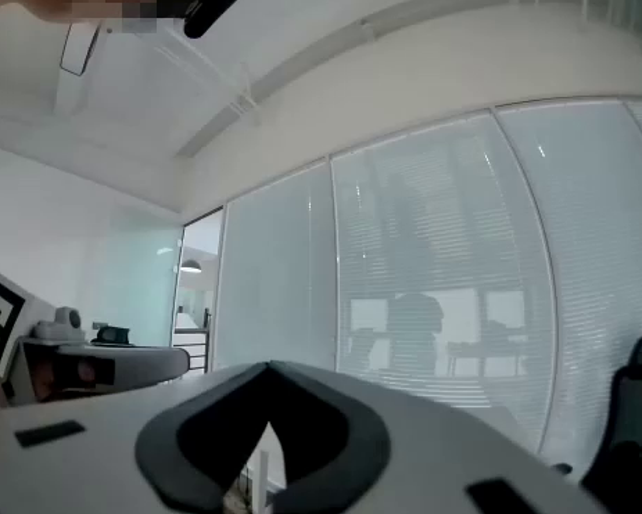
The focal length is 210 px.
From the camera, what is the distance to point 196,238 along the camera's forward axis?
2.297 m

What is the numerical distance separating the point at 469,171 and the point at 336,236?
0.873 m

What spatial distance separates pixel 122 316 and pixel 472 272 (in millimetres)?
3044

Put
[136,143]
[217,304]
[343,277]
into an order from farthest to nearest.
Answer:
[136,143] → [217,304] → [343,277]

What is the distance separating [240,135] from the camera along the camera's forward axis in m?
2.159

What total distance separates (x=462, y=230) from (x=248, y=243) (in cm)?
151.1

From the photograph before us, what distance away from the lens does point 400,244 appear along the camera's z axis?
1.154 meters

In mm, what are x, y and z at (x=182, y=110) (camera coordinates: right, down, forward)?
(-1617, -1838, 1900)

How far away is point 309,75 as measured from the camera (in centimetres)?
183.4

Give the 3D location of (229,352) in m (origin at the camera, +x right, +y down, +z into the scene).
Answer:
(-0.742, 0.806, 1.537)

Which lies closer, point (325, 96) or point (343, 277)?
point (343, 277)

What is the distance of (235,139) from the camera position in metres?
2.188

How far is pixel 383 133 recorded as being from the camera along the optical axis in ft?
4.336

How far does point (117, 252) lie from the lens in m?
1.689

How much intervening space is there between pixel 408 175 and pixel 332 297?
0.868 metres

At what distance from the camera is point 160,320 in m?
1.959

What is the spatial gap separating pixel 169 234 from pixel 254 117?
5.894ft

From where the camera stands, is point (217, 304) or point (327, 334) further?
point (217, 304)

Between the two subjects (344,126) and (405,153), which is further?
(344,126)

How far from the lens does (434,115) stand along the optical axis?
1178 mm

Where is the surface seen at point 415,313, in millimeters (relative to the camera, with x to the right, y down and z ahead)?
(489, 287, 1039)

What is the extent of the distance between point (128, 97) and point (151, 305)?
8.468 feet

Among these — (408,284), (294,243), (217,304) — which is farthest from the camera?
(217,304)
